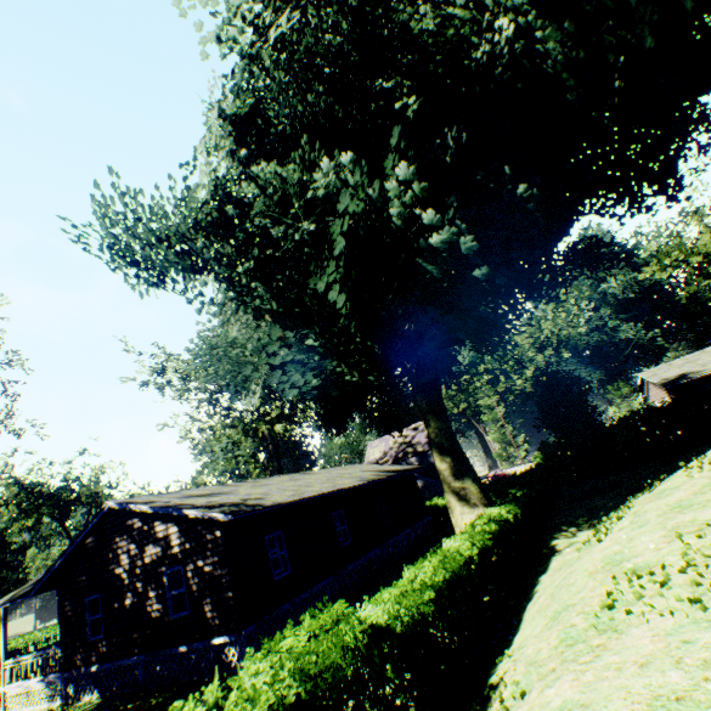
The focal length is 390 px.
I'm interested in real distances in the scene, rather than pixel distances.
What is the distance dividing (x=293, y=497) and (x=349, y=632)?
10.6 metres

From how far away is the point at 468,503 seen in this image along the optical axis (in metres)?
17.7

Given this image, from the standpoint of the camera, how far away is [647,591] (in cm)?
538

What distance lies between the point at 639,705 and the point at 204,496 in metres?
15.8

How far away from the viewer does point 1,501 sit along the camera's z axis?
46.4 m

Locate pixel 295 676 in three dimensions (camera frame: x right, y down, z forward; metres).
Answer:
(-0.70, 3.75, 4.49)

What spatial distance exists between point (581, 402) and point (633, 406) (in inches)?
2194

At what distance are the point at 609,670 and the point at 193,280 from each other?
1746 centimetres

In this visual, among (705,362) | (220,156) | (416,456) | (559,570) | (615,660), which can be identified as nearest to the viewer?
(615,660)

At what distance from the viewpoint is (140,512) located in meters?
15.2

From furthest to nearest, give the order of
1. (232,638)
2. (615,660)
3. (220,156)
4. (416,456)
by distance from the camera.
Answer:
1. (416,456)
2. (220,156)
3. (232,638)
4. (615,660)

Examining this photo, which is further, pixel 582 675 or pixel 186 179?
pixel 186 179

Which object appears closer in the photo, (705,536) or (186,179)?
(705,536)

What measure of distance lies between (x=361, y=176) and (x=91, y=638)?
65.5 feet

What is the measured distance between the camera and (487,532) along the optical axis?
11.5 metres

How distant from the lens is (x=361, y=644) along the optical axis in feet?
17.5

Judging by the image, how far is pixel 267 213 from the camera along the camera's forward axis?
12371mm

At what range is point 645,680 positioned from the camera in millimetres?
3957

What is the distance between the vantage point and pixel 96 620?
17424 mm

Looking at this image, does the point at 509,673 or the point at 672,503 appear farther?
the point at 672,503

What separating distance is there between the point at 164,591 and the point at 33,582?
36.4 feet

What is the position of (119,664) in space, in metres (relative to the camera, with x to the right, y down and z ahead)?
(-8.76, 11.46, 14.19)

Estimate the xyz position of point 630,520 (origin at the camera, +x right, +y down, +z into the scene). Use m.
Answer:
(5.84, 3.52, 8.31)
